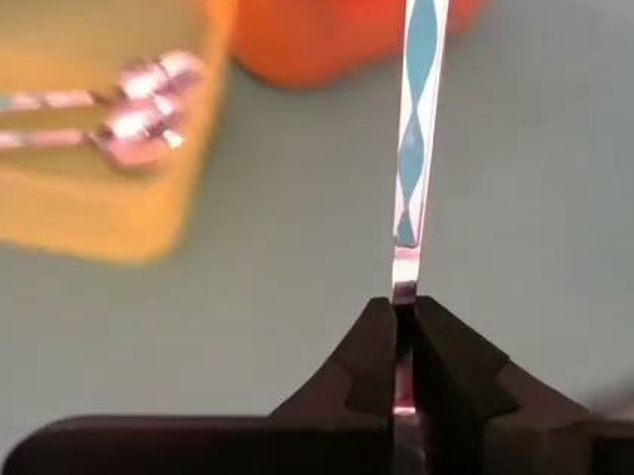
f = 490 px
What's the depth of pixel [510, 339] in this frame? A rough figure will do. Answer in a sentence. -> The camera sees pixel [510, 339] at a depth of 22 centimeters.
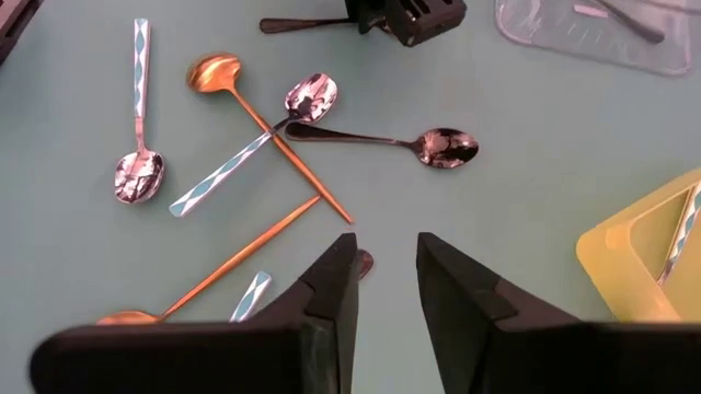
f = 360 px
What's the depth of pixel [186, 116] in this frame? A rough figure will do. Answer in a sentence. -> The camera sees pixel [186, 116] at a depth of 31 centimeters.
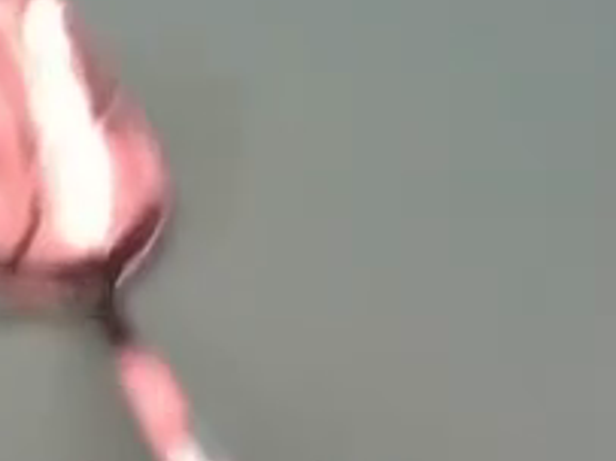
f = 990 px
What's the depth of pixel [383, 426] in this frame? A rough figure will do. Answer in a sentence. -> The camera sees pixel [383, 426] at a depth of 14 centimeters.
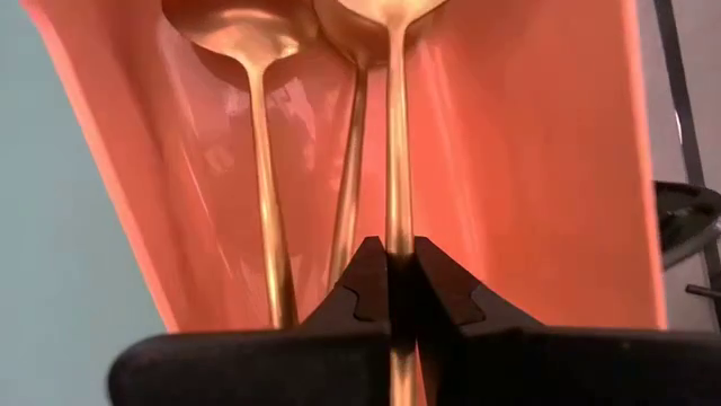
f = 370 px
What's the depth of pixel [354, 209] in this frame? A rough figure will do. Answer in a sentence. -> The camera sees pixel [354, 209] at a depth of 15 centimeters.
